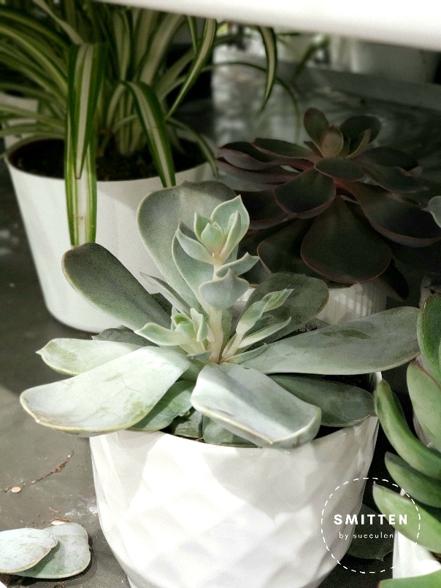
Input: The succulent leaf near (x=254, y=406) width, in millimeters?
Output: 25 millimeters
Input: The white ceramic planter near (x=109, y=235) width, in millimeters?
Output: 135 millimeters
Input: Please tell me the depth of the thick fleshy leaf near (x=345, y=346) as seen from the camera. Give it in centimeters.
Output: 43.3 centimeters
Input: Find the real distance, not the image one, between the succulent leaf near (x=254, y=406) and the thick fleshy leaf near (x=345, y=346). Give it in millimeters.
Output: 61 millimeters
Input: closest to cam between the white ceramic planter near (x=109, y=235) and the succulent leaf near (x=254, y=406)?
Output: the succulent leaf
